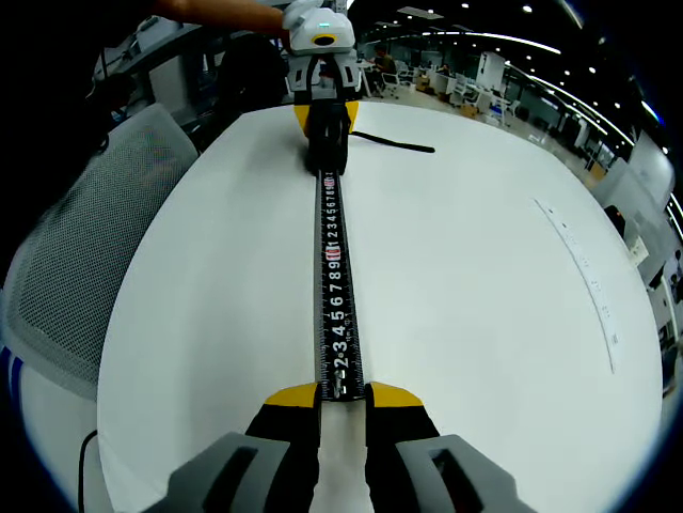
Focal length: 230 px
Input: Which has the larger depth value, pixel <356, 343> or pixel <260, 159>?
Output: pixel <260, 159>
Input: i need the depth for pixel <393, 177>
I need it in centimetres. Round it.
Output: 25
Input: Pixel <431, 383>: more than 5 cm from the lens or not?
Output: Yes.
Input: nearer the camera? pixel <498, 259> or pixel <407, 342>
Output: pixel <407, 342>
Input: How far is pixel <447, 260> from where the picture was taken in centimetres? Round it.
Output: 18
